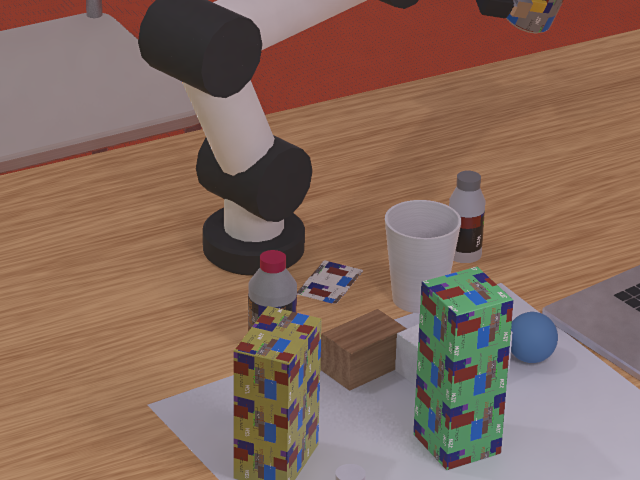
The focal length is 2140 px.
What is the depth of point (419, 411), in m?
2.350
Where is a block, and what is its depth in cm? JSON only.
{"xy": [360, 349], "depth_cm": 242.8}
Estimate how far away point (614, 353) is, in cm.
250.2
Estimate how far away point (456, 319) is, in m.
2.221
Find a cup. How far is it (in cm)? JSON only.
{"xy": [419, 247], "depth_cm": 252.5}
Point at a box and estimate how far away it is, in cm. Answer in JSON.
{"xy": [276, 396], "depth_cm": 222.5}
